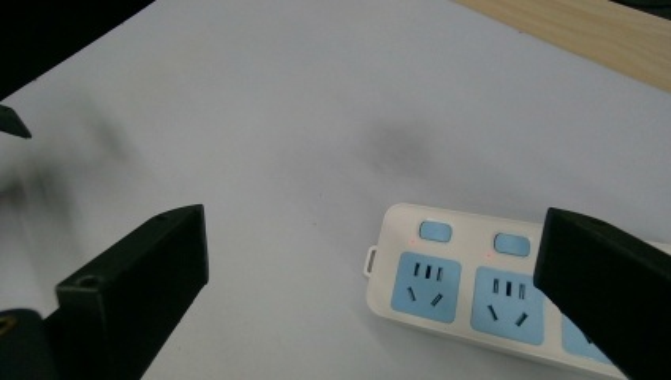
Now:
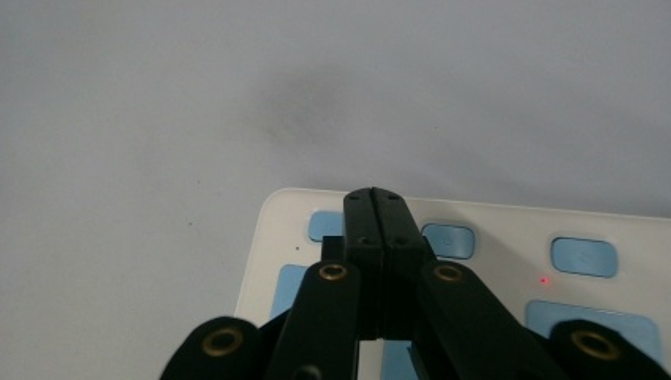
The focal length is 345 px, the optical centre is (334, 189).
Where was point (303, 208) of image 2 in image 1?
[414, 217]
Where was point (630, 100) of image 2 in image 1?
[633, 166]
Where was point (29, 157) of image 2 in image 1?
[179, 166]
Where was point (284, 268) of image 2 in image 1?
[403, 254]
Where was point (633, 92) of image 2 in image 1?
[635, 161]
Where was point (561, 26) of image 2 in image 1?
[586, 111]
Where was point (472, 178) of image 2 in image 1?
[523, 208]
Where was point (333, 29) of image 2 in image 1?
[420, 95]
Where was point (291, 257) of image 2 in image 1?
[409, 247]
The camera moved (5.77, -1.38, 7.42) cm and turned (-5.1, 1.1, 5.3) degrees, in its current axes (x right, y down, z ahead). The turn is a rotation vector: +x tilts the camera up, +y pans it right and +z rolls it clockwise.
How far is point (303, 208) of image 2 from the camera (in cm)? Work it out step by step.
Match in image 1: (414, 217)
Lens distortion: small
Without the rotation = (414, 217) rotated by (5.1, -1.1, -5.3) degrees = (408, 179)
Parallax in x = 408 - 303 = 105 px
Pixels from centre = 408 - 334 = 74 px
Depth = (focal length · move right - pixels from centre · move ahead) / parallax = (345 · 5.77 - 74 · 7.42) / 105 = (1990.65 - 549.08) / 105 = 1441.57 / 105 = 13.7 cm
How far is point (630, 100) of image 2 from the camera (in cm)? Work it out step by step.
Match in image 1: (633, 166)
Lens distortion: small
Without the rotation = (633, 166) rotated by (5.1, -1.1, -5.3) degrees = (621, 108)
Parallax in x = 621 - 630 = -9 px, too small to triangulate
Estimated depth ≈ 14.8 cm
